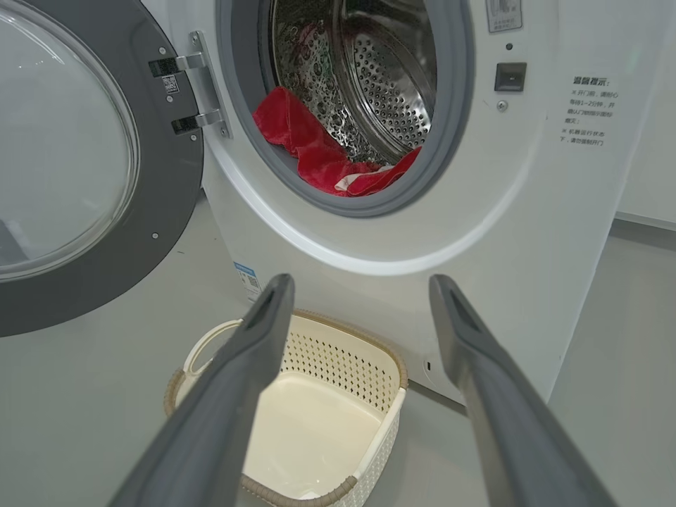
### Camera distance of the clothes at (x=313, y=151)?
1: 18.3 cm
2: 52.5 cm
3: 31.0 cm
4: 10.8 cm
2

### Which of these is closer to the viewer: the dimpled steel drum at (x=384, y=85) or the grey gasket at (x=453, y=105)?
1: the dimpled steel drum
2: the grey gasket
2

### How far off is the washing machine at (x=516, y=232) from whoever took this picture?
1: 58.1 cm
2: 32.2 cm
2

### Camera distance of the spot at (x=140, y=99)?
1: 91.1 cm
2: 43.0 cm
2

### Is the spot at (x=14, y=194) more in the foreground than the spot at (x=146, y=410)?
1: No
2: Yes
2

### Okay, the spot at (x=465, y=174) versus the spot at (x=644, y=172): which one's closer to the camera?
1: the spot at (x=644, y=172)
2: the spot at (x=465, y=174)
2

